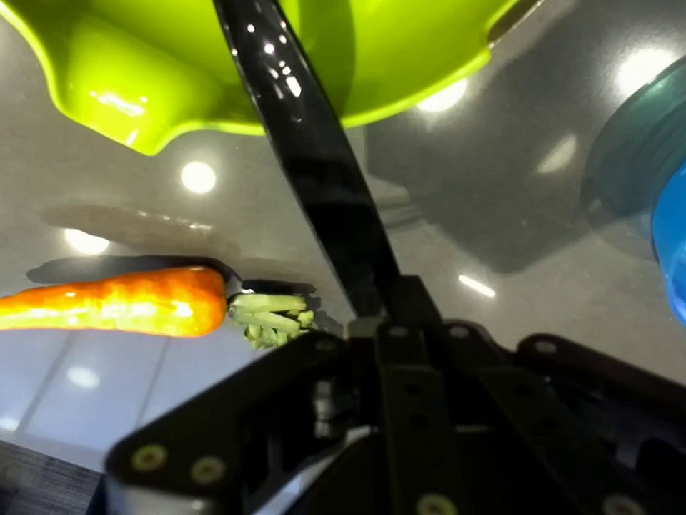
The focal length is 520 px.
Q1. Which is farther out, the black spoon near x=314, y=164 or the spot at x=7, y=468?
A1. Given the black spoon near x=314, y=164 and the spot at x=7, y=468, the farther one from the lens is the spot at x=7, y=468.

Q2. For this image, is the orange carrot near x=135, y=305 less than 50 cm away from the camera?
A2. Yes

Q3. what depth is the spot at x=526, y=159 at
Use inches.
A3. Relative to the camera, the spot at x=526, y=159 sits at a depth of 10.4 in.

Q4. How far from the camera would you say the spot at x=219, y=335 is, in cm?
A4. The range from the camera to the spot at x=219, y=335 is 35.4 cm.

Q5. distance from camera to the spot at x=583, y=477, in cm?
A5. Looking through the camera, the spot at x=583, y=477 is about 7.7 cm away.

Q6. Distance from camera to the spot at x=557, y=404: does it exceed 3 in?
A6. Yes

